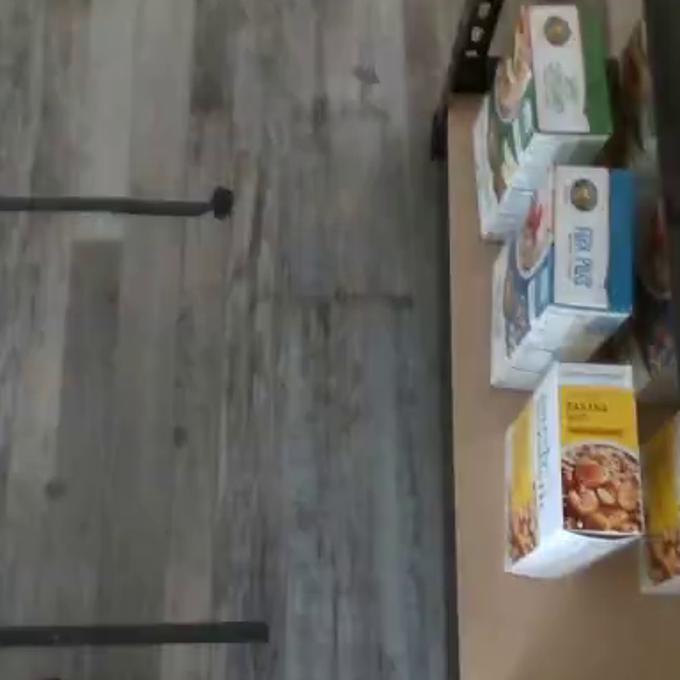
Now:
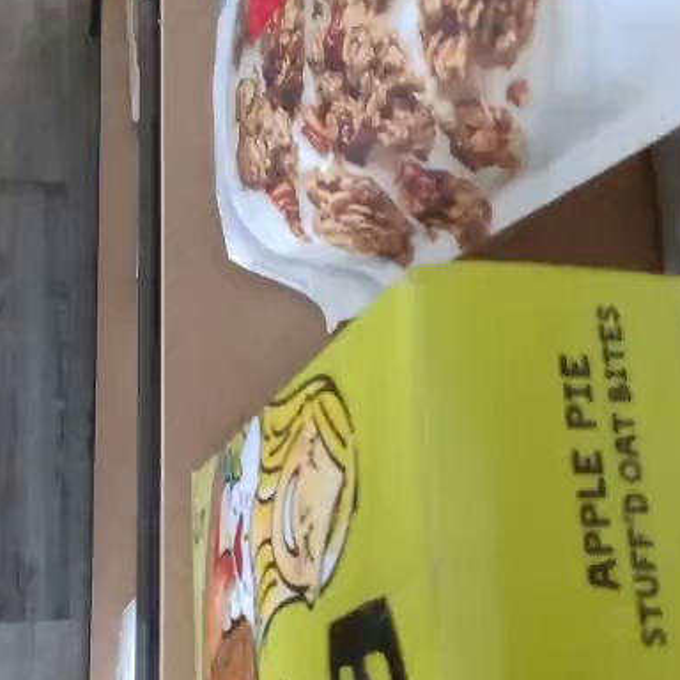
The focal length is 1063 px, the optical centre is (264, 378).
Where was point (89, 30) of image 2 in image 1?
[431, 155]
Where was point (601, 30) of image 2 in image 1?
out of view
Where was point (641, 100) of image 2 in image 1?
out of view
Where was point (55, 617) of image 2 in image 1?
out of view
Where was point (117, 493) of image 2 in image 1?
[480, 593]
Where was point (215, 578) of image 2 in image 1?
out of view
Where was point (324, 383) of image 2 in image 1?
out of view
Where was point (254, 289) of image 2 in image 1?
out of view
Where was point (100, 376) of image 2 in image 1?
[458, 479]
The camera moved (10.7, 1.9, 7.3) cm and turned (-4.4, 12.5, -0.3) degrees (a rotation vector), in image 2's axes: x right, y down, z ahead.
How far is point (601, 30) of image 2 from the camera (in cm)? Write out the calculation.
Match in image 1: out of view, so can't triangulate
Estimated depth ~ 16.6 cm
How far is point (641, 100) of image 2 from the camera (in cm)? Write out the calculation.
Match in image 1: out of view, so can't triangulate
Estimated depth ~ 16.5 cm
